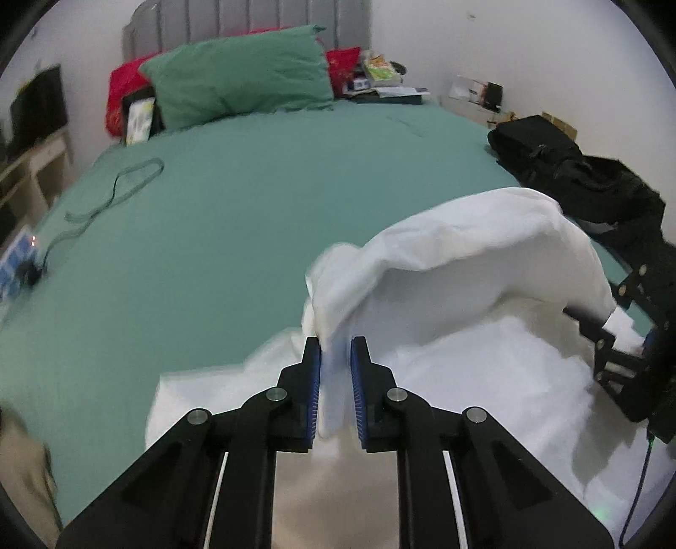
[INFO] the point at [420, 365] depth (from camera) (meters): 0.149
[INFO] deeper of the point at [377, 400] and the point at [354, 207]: point at [354, 207]
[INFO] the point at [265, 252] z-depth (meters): 0.252
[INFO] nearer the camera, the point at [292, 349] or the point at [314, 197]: point at [292, 349]
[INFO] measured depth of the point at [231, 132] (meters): 0.582
